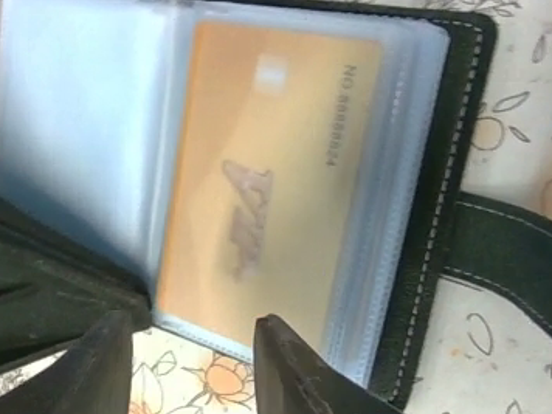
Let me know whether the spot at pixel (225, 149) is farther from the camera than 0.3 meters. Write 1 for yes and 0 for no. 0
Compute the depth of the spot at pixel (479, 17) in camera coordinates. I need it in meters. about 0.167 meters
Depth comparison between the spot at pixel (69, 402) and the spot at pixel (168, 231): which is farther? the spot at pixel (168, 231)
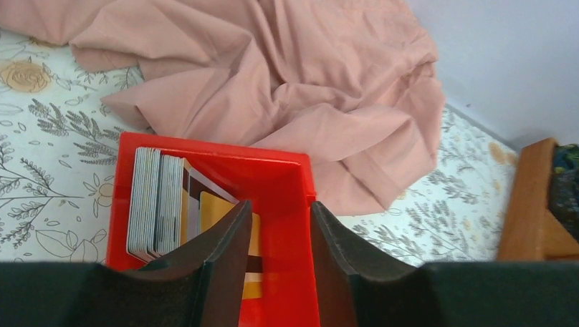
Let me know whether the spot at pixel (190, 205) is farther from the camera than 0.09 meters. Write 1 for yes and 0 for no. 1
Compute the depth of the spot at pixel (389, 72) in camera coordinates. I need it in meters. about 0.336 meters
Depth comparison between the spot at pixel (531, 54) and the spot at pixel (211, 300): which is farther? the spot at pixel (531, 54)
